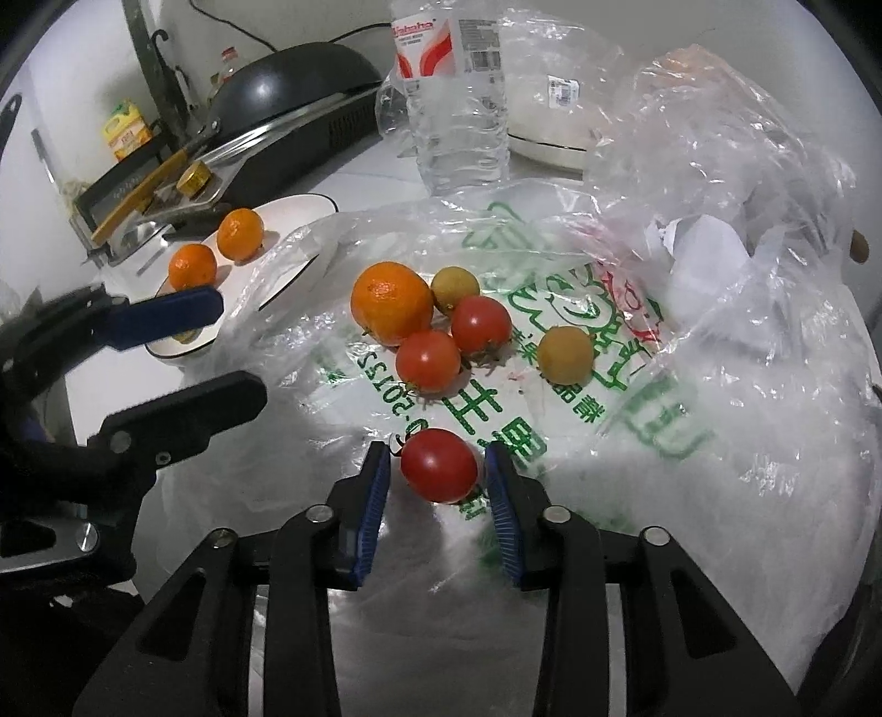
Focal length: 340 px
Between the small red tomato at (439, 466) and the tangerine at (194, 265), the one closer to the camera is the small red tomato.
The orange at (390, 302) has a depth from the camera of 0.145 m.
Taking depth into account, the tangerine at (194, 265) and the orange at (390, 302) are 0.188 m apart.
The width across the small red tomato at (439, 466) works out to 0.024 m.
